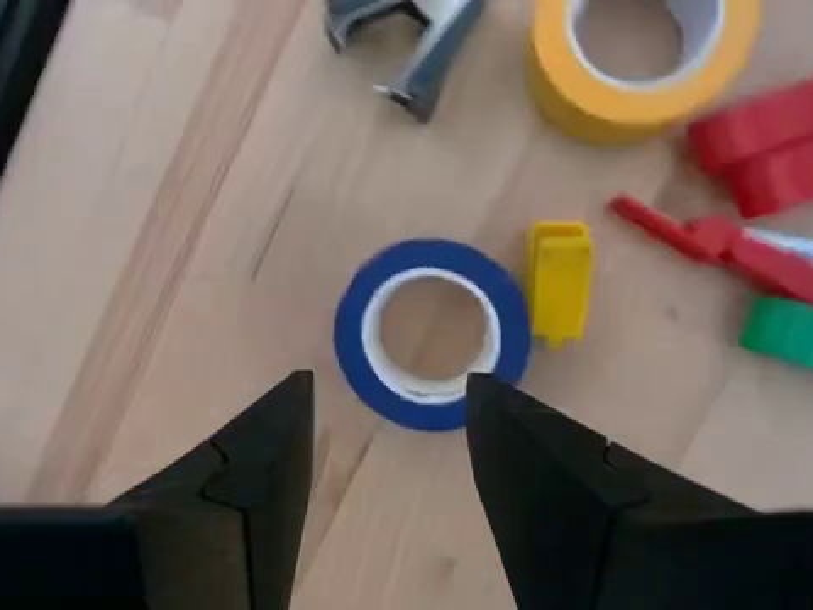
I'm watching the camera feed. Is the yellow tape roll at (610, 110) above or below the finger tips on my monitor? above
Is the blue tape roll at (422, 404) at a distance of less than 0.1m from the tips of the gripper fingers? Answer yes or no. yes
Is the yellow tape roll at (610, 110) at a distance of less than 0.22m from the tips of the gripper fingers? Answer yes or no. yes
